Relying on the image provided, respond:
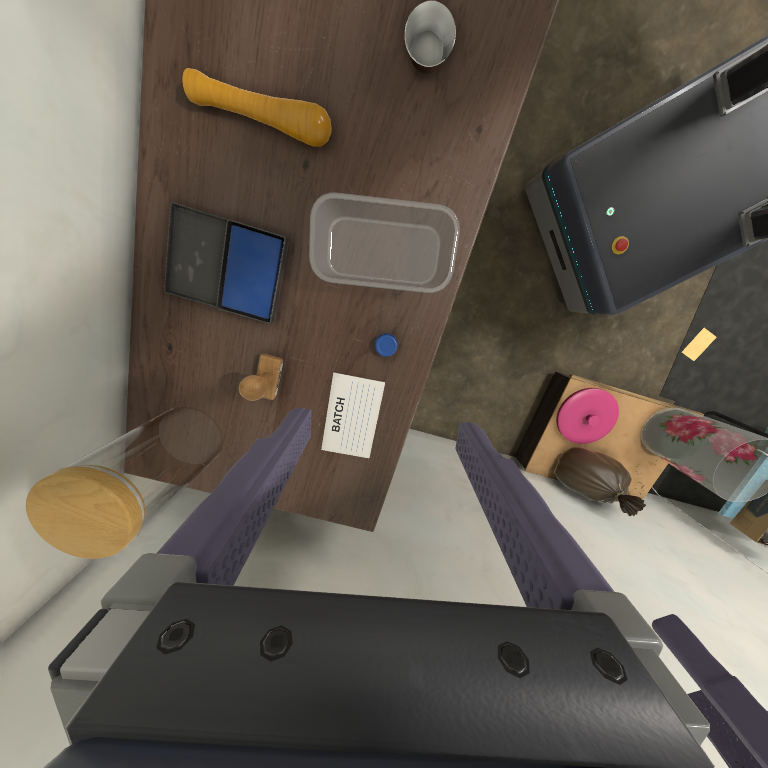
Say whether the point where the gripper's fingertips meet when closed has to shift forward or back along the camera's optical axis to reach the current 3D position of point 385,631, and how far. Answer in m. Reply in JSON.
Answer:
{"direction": "back", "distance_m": 0.117}

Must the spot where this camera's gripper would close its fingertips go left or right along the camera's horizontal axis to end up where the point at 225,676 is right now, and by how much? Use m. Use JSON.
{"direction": "left", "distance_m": 0.022}

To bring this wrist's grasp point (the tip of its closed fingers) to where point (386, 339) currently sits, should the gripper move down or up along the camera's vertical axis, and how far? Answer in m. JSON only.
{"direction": "up", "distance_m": 0.085}

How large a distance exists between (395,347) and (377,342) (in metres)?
0.03

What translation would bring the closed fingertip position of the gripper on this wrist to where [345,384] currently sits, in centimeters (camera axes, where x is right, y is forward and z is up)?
(-5.6, 26.9, 2.4)

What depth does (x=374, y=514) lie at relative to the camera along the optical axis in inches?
19.89

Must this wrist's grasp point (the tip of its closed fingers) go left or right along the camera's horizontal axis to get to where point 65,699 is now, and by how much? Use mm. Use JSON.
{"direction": "left", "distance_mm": 51}

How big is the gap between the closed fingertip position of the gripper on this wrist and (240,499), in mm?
89

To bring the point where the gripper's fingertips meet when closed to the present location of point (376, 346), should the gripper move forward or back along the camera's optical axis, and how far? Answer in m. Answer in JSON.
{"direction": "forward", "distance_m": 0.242}

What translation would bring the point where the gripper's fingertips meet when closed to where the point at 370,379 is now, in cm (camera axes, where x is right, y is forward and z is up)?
(-2.0, 27.0, 3.2)

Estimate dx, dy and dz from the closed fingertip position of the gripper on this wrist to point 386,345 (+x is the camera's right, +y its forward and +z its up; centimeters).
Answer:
(0.3, 24.2, 7.8)

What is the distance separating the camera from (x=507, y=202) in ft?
3.47

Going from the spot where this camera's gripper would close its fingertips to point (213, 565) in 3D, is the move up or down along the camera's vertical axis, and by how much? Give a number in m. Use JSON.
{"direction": "down", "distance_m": 0.017}

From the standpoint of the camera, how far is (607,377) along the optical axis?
1243mm

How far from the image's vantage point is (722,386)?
1.25 meters

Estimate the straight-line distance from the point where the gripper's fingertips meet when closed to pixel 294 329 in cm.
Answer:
29.6

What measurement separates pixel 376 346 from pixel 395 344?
0.03m

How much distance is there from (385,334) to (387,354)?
2.7 centimetres

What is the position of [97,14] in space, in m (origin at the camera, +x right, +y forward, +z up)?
(-0.268, 0.280, 0.346)

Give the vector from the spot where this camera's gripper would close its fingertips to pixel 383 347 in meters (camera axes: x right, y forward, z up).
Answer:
(-0.001, 0.243, 0.075)
